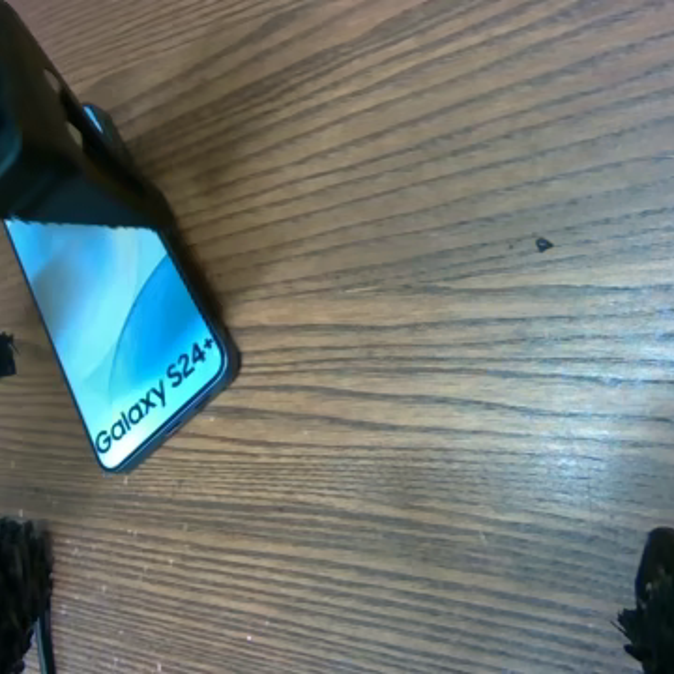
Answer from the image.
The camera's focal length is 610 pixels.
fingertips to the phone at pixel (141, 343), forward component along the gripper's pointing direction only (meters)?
Along where the gripper points, the separation between its tips and the phone at pixel (141, 343) is 0.142 meters.
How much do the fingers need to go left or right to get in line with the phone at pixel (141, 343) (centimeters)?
To line the gripper up with the phone at pixel (141, 343), it needs to move 8.1 centimeters to the left.
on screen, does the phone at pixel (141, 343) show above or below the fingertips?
In the camera image, the phone at pixel (141, 343) is above the fingertips.
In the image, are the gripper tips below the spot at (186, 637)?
No.
